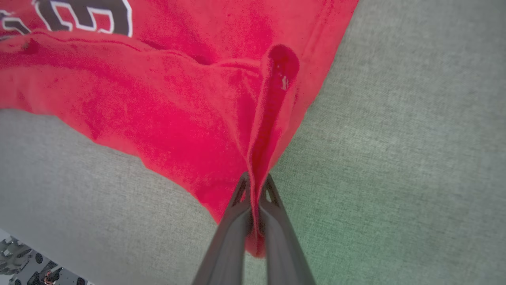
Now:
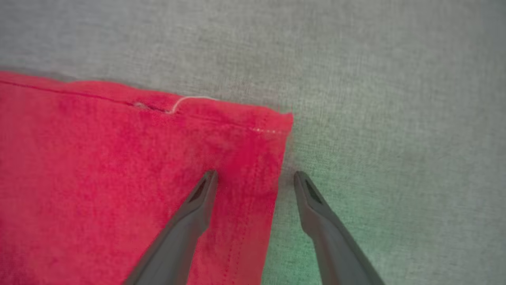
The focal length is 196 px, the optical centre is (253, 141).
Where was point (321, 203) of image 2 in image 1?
on the gripper
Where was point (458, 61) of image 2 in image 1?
out of view
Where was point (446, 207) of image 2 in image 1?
out of view
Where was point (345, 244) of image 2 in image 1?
on the gripper
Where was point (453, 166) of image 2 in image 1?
out of view
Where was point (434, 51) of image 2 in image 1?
out of view
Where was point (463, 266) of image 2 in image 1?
out of view
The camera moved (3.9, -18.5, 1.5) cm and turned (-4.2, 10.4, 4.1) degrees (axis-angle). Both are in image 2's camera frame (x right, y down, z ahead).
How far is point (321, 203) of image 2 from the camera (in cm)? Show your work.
Match in image 1: it moves with the camera, so can't triangulate
Depth: about 8.3 cm
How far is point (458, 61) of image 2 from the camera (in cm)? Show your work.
Match in image 1: out of view, so can't triangulate
Depth: about 11.8 cm
